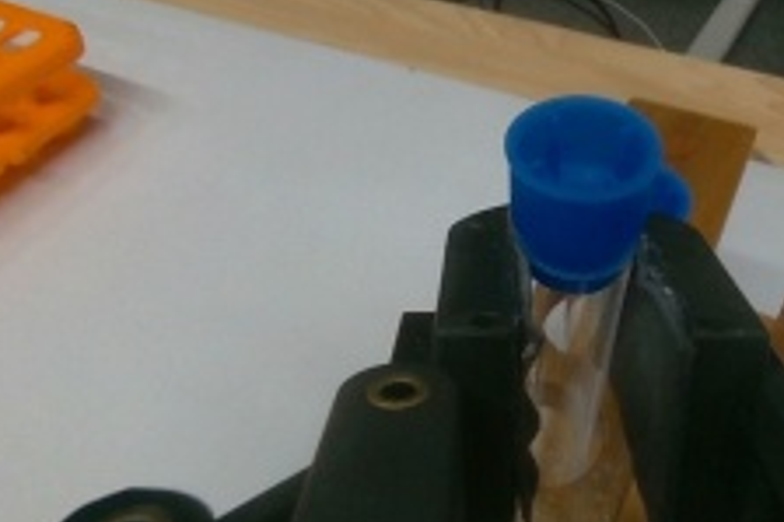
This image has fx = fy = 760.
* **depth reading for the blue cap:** 8 centimetres
